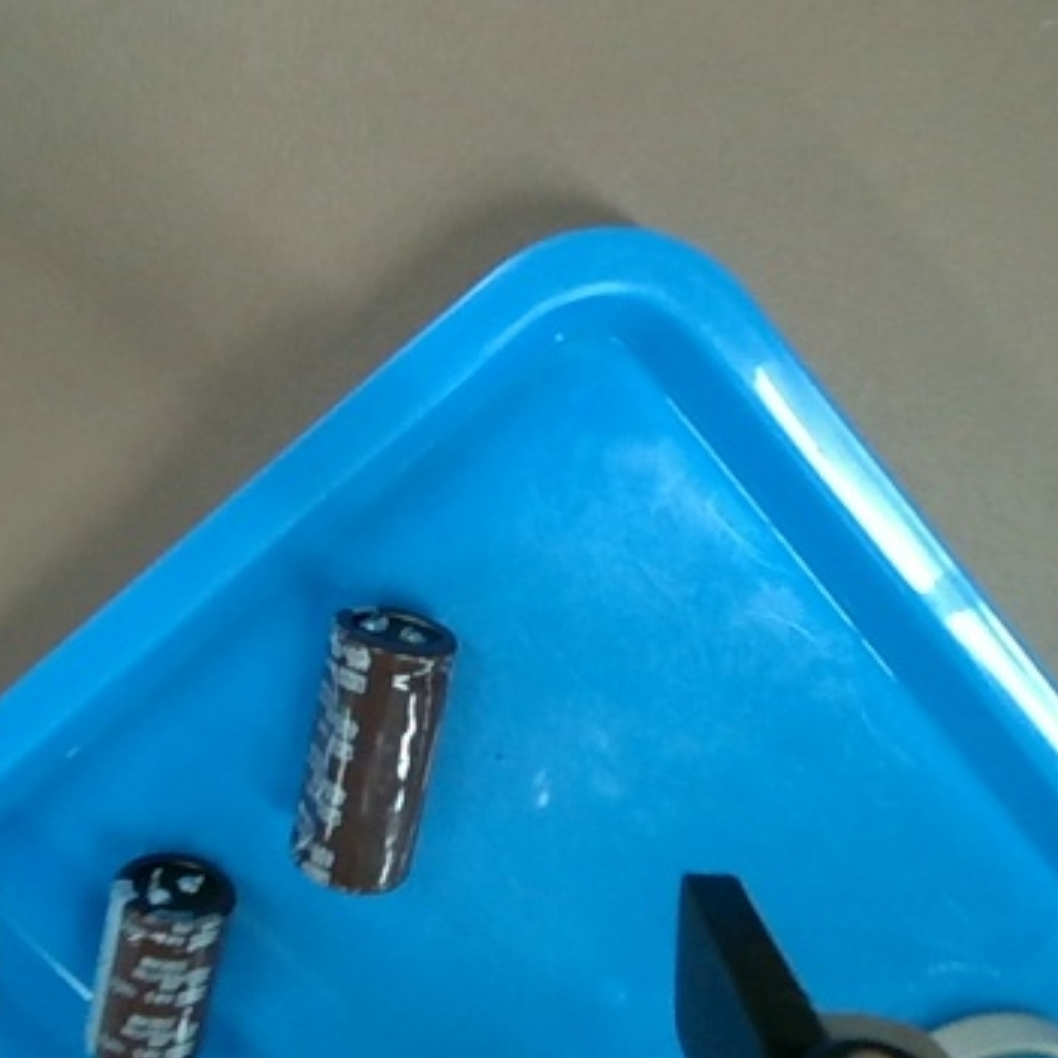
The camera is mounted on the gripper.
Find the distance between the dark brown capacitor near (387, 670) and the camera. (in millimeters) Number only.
257

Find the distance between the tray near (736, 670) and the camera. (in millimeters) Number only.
287

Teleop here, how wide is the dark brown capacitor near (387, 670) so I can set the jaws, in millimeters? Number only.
27

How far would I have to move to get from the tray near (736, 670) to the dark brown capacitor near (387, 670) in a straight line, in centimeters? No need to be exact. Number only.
9

